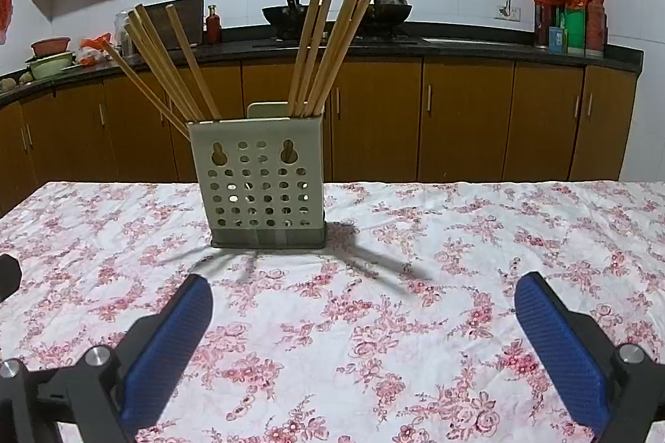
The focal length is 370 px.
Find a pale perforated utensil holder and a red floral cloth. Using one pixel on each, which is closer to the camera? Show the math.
Pale perforated utensil holder: at (258, 165), depth: about 34.5 cm
Red floral cloth: at (365, 403), depth: about 21.4 cm
Comparison: 21.4 < 34.5
Closer: red floral cloth
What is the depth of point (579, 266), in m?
0.35
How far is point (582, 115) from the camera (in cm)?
155.0
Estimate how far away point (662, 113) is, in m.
1.31
